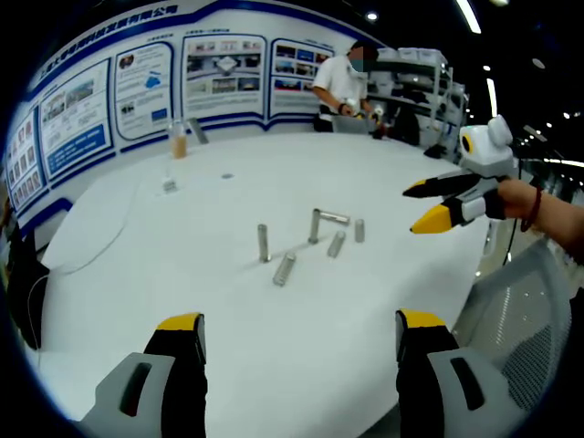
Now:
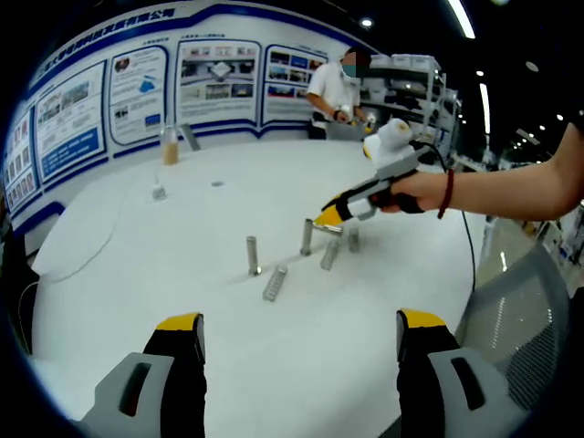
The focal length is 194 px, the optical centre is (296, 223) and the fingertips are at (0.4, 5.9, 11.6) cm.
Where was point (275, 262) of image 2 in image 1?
[284, 250]
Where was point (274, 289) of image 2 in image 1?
[283, 275]
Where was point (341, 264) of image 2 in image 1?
[347, 252]
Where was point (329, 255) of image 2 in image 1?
[336, 243]
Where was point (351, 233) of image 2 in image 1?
[357, 223]
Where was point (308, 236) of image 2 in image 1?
[316, 225]
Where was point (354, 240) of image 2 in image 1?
[360, 230]
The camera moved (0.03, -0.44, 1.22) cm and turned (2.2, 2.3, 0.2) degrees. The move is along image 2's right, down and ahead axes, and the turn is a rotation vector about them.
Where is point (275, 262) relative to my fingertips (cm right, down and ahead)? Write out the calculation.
In image 1: (284, 250)
Lens distortion: small
Corrected for the turn = (284, 250) rotated by (-2.2, -2.3, -0.2) degrees = (276, 258)
Parallax in y = 258 - 262 = -4 px, too small to triangulate
Estimated depth ≈ 27.5 cm
Right of the camera = (x - centre x) * depth / focal length = (275 - 296) * 27.5 / 194 = -3.0 cm
Down from the camera = (y - centre y) * depth / focal length = (262 - 223) * 27.5 / 194 = 5.5 cm
From the fingertips = (right, down, depth) - fingertips = (-3.0, 5.5, 27.5) - (0.4, 5.9, 11.6) = (-3.4, -0.4, 15.9) cm
Between the fingers? no
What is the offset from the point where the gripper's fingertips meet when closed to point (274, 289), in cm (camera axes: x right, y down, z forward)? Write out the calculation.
In image 1: (283, 275)
Lens distortion: small
Corrected for the turn = (283, 275) rotated by (-2.2, -2.3, -0.2) degrees = (275, 283)
Parallax in y = 283 - 289 = -6 px, too small to triangulate
Estimated depth ≈ 23.0 cm
Right of the camera ≈ -2.8 cm
Down from the camera ≈ 8.2 cm
From the fingertips = (right, down, depth) - fingertips = (-2.8, 8.2, 23.0) - (0.4, 5.9, 11.6) = (-3.2, 2.3, 11.4) cm
Between the fingers? no
